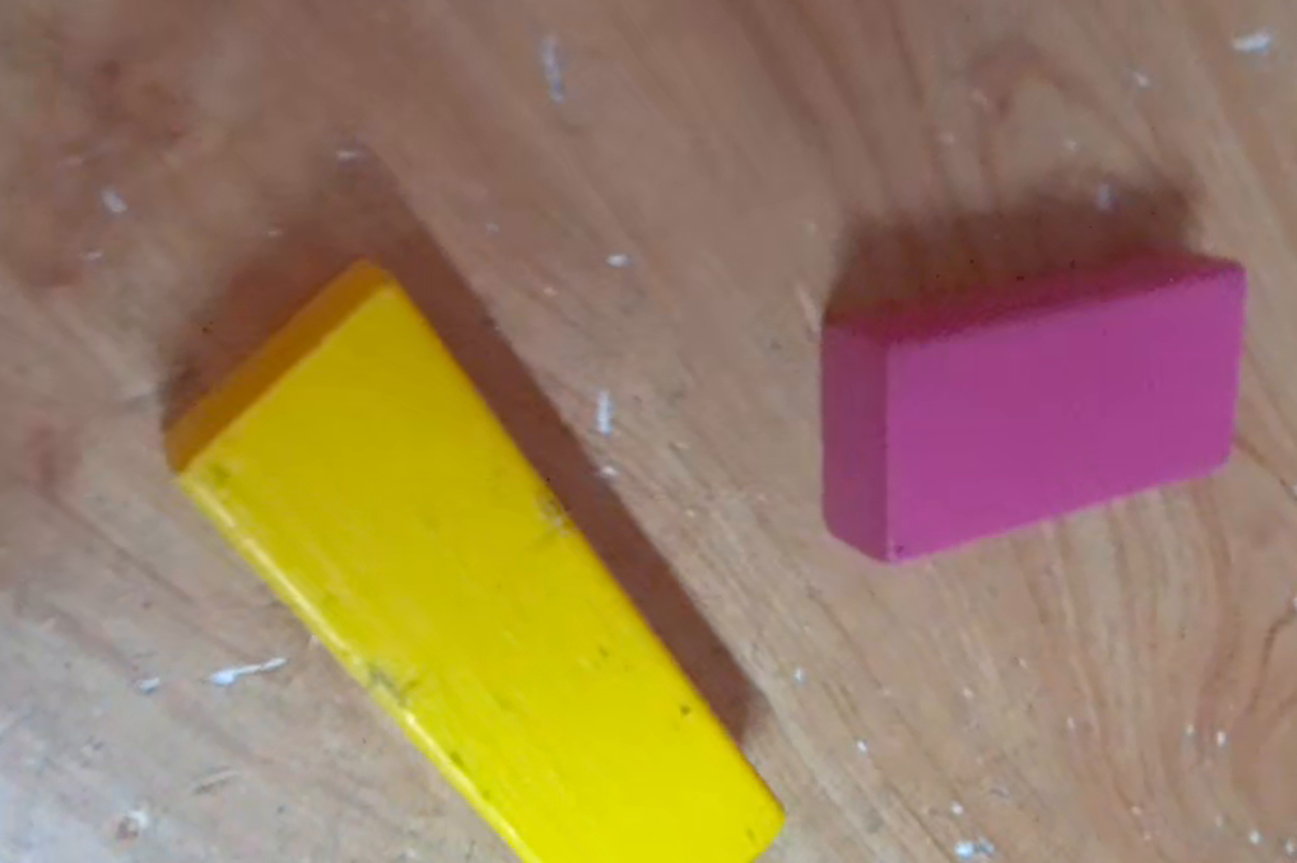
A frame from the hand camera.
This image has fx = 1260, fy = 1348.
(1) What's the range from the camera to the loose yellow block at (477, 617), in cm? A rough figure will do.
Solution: Estimated at 14cm.
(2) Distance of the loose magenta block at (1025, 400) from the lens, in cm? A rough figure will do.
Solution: The loose magenta block at (1025, 400) sits about 16cm away.
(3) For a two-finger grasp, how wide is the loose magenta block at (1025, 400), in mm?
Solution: About 31mm, judging by the image.
